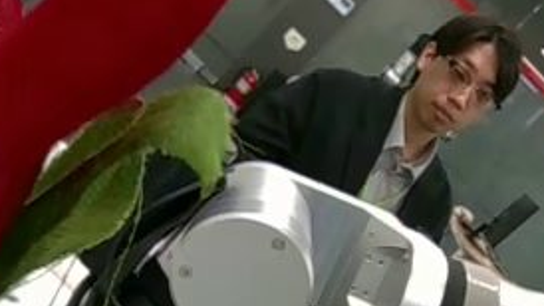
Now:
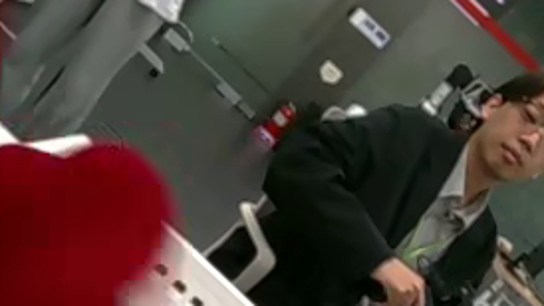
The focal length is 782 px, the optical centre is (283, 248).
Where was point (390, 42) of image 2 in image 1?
[354, 10]
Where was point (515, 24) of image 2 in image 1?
out of view
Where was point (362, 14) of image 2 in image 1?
out of view
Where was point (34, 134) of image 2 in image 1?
out of view
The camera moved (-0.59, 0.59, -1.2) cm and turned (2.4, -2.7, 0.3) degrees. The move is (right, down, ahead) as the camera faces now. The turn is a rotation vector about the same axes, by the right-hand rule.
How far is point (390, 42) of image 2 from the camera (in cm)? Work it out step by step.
Same point in image 1: (354, 10)
Lens distortion: small
With the camera's turn undone = (354, 10) rotated by (-2.4, 2.7, -0.3) degrees = (389, 44)
Disparity in y = 44 - 42 = 2 px, too small to triangulate
Depth ≈ 530.3 cm
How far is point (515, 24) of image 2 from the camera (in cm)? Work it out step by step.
Same point in image 1: out of view, so can't triangulate
Depth ≈ 517.0 cm
